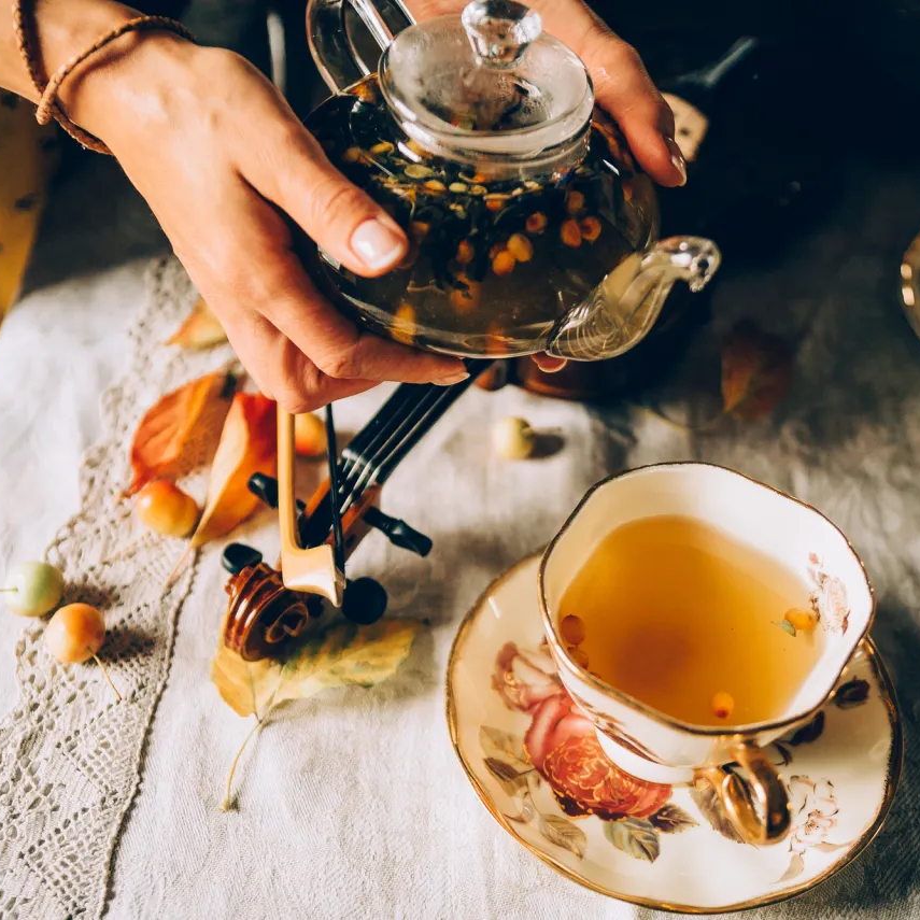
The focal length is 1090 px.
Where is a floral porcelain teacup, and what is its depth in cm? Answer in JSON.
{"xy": [748, 526], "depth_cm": 33.9}
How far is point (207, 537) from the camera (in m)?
0.402
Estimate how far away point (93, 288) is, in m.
0.480
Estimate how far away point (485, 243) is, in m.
0.282
